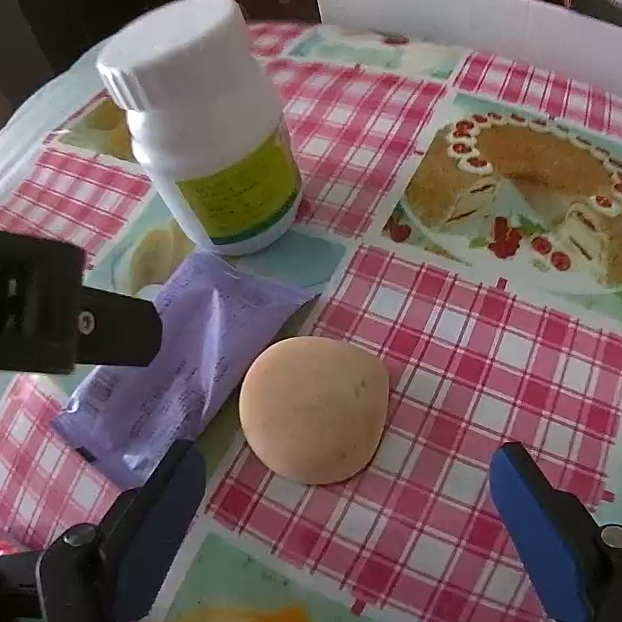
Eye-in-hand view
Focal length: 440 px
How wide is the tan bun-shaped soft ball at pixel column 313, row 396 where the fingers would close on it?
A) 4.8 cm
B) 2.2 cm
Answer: A
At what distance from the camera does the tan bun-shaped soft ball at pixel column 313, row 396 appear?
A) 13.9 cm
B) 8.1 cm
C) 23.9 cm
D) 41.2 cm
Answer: A
